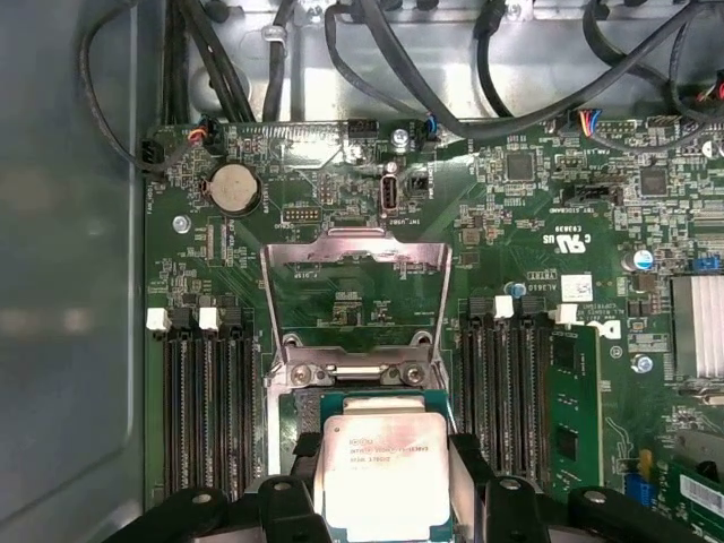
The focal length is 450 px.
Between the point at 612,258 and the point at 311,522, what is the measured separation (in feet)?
0.543

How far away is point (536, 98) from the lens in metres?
0.209

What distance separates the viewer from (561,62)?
0.691ft

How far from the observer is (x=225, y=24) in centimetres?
21.4

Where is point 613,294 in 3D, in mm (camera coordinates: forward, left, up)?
(191, -109, -8)

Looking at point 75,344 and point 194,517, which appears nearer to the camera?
point 194,517

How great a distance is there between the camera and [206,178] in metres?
0.188

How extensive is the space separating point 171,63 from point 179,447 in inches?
6.82

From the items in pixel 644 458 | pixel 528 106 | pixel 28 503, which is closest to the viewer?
pixel 28 503

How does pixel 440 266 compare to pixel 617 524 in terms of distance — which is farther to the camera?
pixel 440 266

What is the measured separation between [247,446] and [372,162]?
13.1 centimetres

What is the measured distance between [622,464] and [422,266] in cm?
11.9

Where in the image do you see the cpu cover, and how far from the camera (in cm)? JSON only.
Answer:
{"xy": [363, 241], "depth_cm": 19.1}

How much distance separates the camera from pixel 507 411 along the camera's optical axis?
185 mm

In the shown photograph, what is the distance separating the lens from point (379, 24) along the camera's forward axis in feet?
0.445

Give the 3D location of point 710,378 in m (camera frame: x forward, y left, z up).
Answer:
(0.188, -0.149, -0.043)

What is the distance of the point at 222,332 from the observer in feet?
0.603

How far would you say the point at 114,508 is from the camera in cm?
17.0
